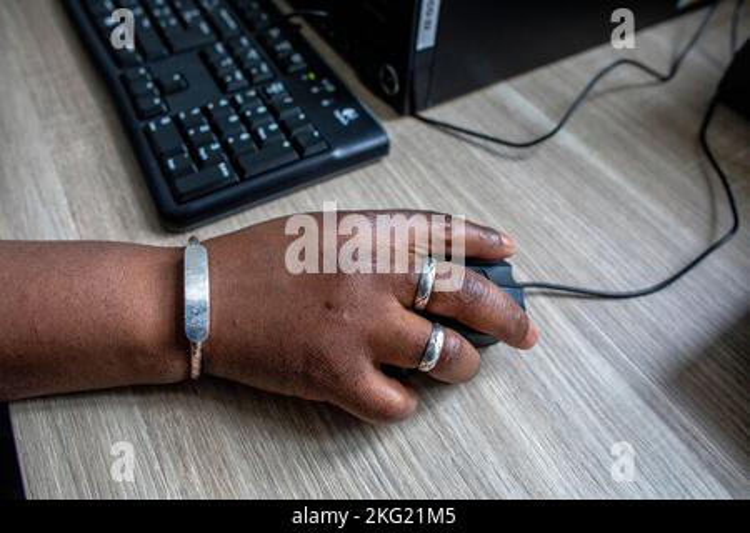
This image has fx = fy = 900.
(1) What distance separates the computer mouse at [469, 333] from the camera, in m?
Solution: Around 0.436 metres
